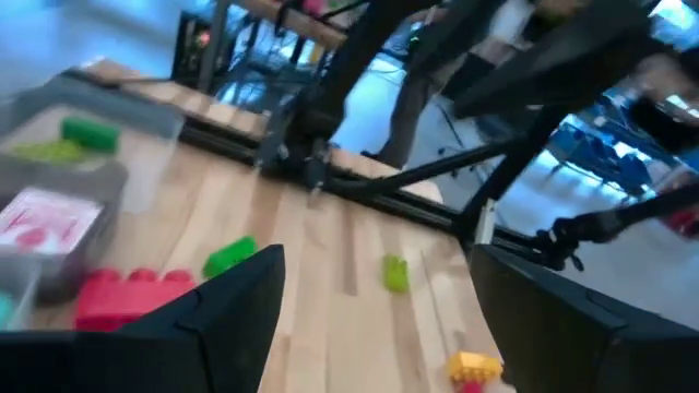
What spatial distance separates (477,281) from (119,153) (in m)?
0.549

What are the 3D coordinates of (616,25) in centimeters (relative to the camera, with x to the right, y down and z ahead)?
(10.7, -7.0, 14.1)

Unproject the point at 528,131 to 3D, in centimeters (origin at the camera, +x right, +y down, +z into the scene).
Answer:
(29.3, -11.4, 58.5)

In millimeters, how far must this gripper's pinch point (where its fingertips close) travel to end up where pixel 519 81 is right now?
104

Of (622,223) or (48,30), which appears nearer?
(622,223)

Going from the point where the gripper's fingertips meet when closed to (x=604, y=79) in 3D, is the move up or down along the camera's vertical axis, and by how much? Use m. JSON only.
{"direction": "up", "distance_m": 0.073}

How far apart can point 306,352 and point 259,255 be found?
1.107 feet

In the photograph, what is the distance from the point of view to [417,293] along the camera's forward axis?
54.7 cm

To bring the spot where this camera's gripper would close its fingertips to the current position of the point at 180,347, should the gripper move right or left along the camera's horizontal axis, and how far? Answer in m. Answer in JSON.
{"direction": "left", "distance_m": 0.036}

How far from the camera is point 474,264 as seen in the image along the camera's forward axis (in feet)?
0.351

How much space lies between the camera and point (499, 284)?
9.1 cm

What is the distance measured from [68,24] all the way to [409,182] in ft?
9.538

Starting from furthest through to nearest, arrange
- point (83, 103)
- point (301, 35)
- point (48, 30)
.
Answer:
point (48, 30) > point (301, 35) > point (83, 103)

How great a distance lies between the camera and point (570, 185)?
4.270 metres

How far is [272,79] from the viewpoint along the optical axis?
2.622 meters

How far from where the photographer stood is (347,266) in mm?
527

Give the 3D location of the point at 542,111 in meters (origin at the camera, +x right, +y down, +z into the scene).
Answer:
(0.307, -0.142, 0.566)

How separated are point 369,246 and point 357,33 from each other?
321mm

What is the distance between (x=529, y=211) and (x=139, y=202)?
3.258 meters

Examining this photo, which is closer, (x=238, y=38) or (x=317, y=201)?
(x=317, y=201)

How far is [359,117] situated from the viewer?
308.1cm

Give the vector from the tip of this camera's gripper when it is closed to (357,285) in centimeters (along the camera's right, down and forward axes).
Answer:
(-0.2, 10.3, 39.6)

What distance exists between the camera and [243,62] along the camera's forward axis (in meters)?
2.592

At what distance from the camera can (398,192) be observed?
712 millimetres

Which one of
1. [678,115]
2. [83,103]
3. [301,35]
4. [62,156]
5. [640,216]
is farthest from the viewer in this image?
[301,35]

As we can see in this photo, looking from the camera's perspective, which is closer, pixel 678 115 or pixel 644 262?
pixel 678 115

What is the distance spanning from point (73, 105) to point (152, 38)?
274.1 cm
